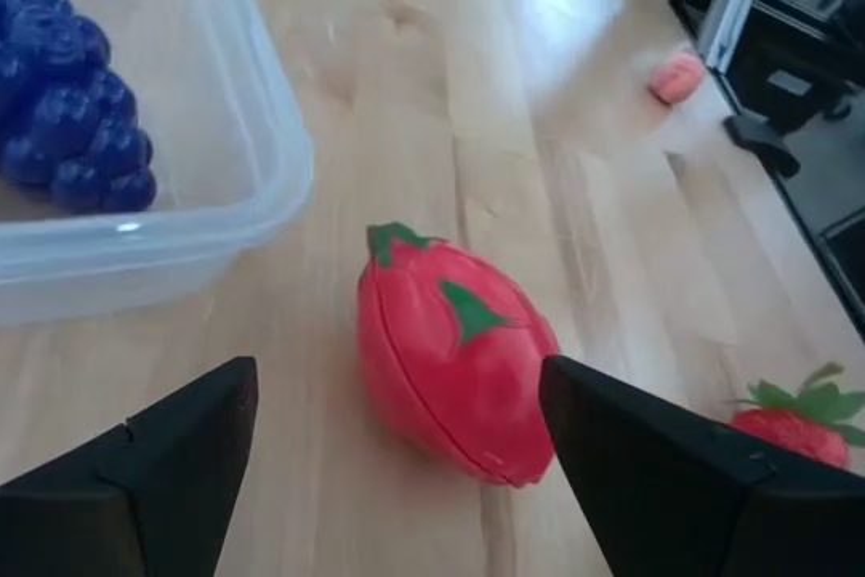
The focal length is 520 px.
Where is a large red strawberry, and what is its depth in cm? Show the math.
Position in the image: (457, 377)
Endpoints: (451, 461), (461, 249)
Size in the image = √((461 - 451)² + (461 - 249)²) = 212 px
Actual size ≈ 5.2 cm
Depth = focal length · actual size / size in the image = 520 · 5.2 / 212 = 12.8 cm
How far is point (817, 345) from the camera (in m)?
0.252
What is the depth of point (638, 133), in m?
0.302
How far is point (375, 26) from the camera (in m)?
0.262
